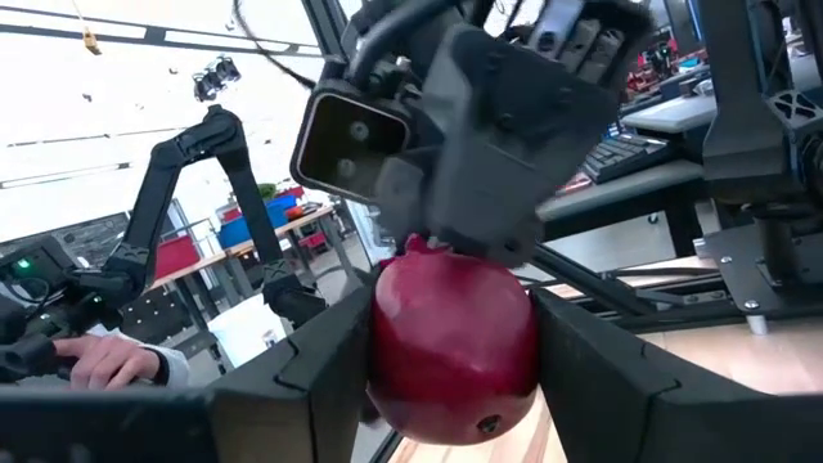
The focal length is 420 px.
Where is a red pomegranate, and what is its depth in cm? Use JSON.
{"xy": [453, 374], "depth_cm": 8.4}
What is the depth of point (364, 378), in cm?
9.3
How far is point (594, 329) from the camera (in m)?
0.08
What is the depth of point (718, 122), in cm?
34.7
